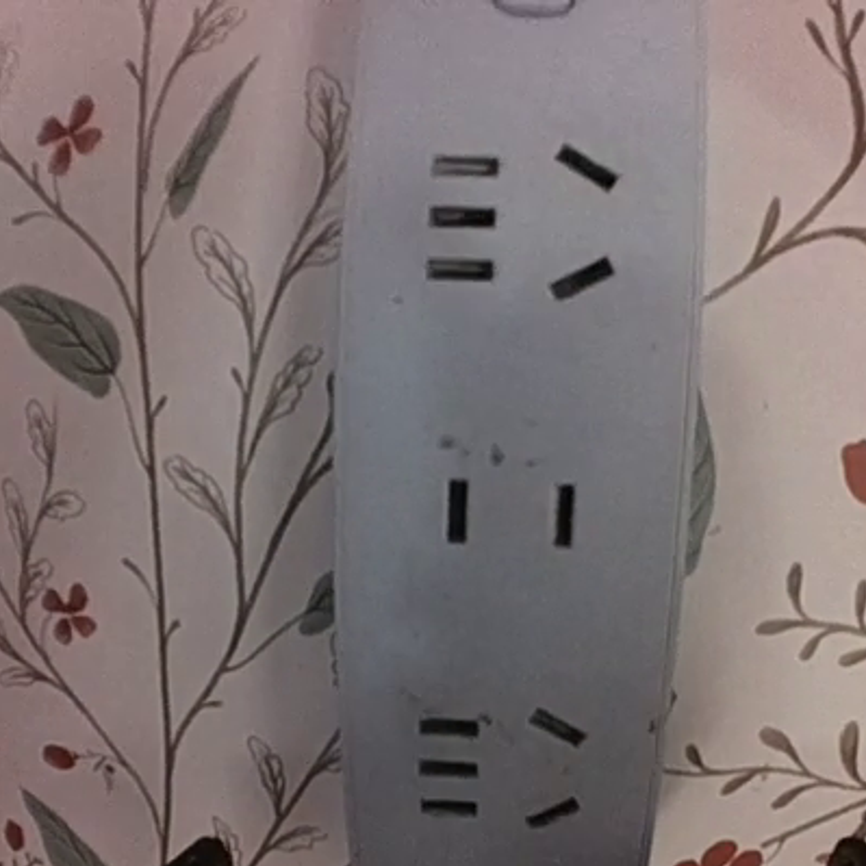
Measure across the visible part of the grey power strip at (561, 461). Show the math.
Actual span ≈ 4.2 cm
Edge pixels: (338, 451), (687, 468)
Apparent span = √((687 - 338)² + (468 - 451)²) = 349 px
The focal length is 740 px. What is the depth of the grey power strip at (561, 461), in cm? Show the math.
Distance from the camera = focal length × actual span / apparent span = 740 × 4.2 / 349 = 8.9 cm
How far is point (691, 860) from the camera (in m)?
0.129
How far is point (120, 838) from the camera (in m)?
0.127
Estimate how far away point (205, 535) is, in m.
0.116
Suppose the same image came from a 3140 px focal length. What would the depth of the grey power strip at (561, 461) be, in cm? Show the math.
Distance from the camera = focal length × actual span / apparent span = 3140 × 4.2 / 349 = 37.8 cm
